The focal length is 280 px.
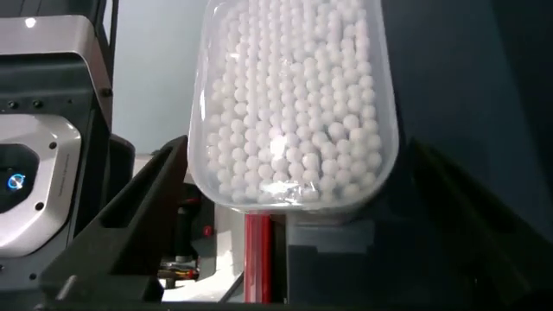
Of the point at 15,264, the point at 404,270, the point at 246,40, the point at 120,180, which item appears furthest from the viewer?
the point at 120,180

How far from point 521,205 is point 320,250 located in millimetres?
101

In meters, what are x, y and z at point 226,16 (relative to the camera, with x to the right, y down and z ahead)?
(-0.019, -0.052, 0.106)

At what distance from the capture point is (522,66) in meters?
0.159

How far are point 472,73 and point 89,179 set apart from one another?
35.7 cm

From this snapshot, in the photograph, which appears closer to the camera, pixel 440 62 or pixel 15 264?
pixel 440 62

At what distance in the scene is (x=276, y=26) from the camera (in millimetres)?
107

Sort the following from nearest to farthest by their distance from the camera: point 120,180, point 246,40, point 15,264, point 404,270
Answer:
point 246,40 → point 404,270 → point 15,264 → point 120,180

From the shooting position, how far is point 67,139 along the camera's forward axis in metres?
0.294

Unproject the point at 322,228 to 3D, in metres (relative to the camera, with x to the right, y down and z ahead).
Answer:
(0.025, 0.039, 0.150)

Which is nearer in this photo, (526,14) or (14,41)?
(526,14)

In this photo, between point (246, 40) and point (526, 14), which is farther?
point (526, 14)

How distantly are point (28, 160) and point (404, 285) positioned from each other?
0.349 m

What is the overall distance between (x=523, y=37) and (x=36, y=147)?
407 mm

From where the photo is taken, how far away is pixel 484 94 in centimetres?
15.8

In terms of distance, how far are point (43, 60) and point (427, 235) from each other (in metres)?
0.412

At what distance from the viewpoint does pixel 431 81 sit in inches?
6.47

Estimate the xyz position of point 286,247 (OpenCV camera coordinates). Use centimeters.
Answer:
(0.6, 5.0, 15.5)

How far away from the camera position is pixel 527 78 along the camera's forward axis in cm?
15.7

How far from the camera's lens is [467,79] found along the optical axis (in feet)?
0.530

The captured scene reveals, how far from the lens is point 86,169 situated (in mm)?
304

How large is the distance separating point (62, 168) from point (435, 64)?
34.0cm

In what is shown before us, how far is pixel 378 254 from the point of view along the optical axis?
0.467 feet
